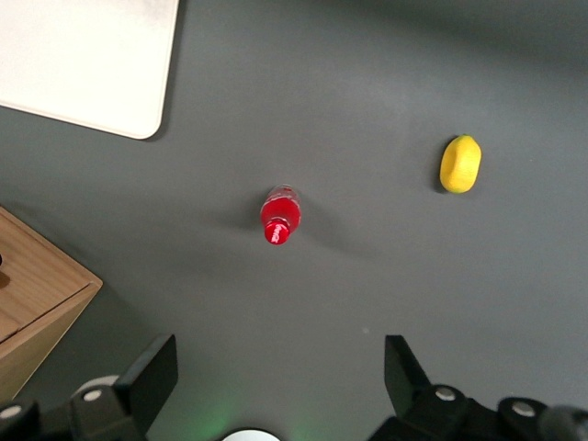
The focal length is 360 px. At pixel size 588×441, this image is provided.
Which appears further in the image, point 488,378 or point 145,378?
point 488,378

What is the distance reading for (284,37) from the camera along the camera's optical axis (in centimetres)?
51.2

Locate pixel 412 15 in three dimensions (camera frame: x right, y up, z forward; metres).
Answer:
(0.164, 0.296, 0.505)

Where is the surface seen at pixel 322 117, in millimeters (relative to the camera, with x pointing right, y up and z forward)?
(38, 158, 540)

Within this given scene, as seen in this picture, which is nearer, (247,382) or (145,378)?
(145,378)

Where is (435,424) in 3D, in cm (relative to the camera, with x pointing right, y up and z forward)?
(3.2, -4.8, 8.3)

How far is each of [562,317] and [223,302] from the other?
1.970 ft

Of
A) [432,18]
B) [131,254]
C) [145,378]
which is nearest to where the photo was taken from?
[145,378]

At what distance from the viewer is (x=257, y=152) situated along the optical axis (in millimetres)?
553

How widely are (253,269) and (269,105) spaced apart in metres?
0.268

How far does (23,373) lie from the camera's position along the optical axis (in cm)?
56.6

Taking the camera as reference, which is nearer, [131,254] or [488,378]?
[131,254]

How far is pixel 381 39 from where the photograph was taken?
513 mm

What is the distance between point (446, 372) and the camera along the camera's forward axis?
65.1 cm

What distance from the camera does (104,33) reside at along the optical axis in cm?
51.2

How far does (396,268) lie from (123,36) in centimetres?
55.6

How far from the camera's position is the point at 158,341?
5.17 inches

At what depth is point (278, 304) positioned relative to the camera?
2.025ft

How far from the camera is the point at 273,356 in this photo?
25.31 inches

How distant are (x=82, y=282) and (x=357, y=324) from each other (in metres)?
0.469

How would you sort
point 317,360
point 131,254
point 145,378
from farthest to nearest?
point 317,360
point 131,254
point 145,378

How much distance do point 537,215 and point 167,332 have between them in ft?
2.179

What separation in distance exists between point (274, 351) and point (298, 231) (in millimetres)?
229
